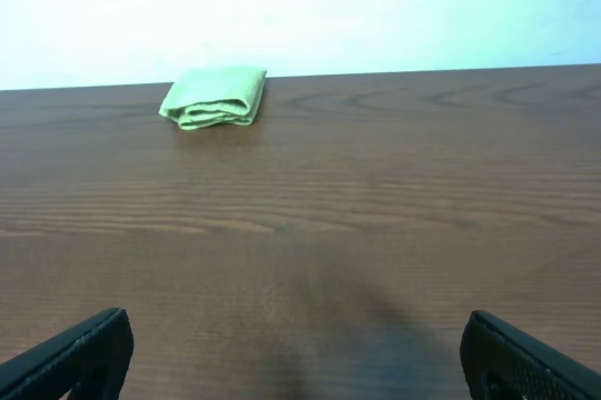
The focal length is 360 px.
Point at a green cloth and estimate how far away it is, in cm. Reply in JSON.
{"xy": [213, 98], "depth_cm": 45.2}
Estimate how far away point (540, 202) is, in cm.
33.5
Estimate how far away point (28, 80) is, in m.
0.633
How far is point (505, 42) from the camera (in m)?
0.566
